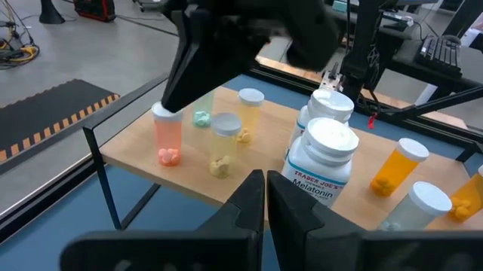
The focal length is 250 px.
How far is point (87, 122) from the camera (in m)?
0.225
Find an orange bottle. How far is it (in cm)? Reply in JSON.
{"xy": [466, 198], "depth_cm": 23.3}
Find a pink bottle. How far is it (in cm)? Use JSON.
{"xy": [168, 120], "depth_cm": 22.0}
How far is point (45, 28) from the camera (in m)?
2.814
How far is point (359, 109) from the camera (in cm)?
68.2
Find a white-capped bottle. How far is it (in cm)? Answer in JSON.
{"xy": [318, 166], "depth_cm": 18.4}
